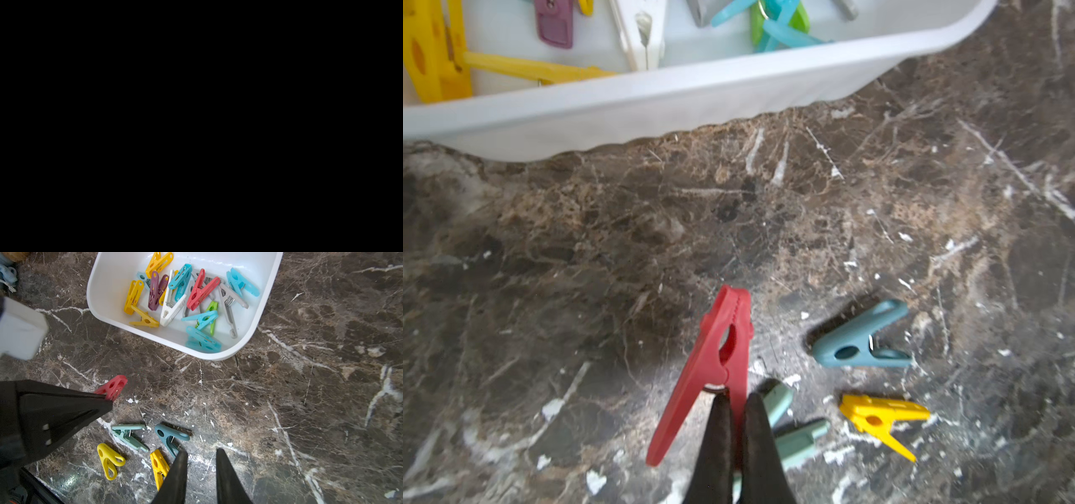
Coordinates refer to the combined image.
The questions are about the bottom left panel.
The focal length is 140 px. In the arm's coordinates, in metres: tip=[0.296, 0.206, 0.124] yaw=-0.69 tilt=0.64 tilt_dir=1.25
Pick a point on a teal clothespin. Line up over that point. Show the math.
Teal clothespin: at (170, 435)
Going straight down, the gripper lands at: (221, 425)
Offset right in the picture ≈ -0.072 m
Offset up in the picture ≈ -0.014 m
Picture right, in the arm's axes = (cos(yaw), sin(yaw)) = (cos(-0.69), sin(-0.69)) = (0.771, -0.637)
Picture up, in the arm's axes = (-sin(yaw), cos(yaw)) = (0.637, 0.771)
Move = offset right · picture right + offset up · picture up = -0.072 · (0.771, -0.637) + (-0.014) · (0.637, 0.771) = (-0.064, 0.035) m
Target = tip + move = (0.296, 0.206) + (-0.064, 0.035) = (0.232, 0.241) m
Length of the move = √((-0.064)² + 0.035²) = 0.073 m
Lined up before moving (within 0.02 m)? 0.073 ≥ 0.02, so no
